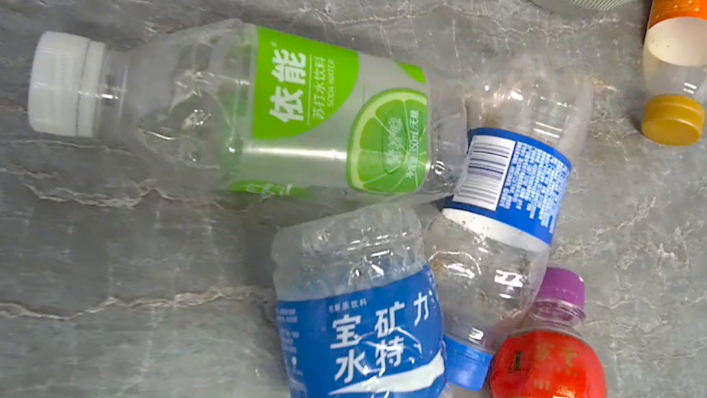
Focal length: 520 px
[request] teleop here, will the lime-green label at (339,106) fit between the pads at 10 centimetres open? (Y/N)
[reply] Y
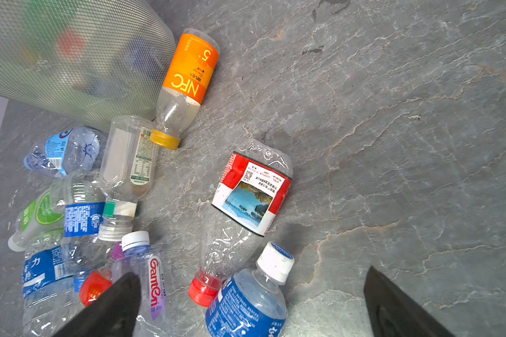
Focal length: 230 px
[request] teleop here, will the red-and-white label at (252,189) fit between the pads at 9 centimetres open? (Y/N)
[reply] Y
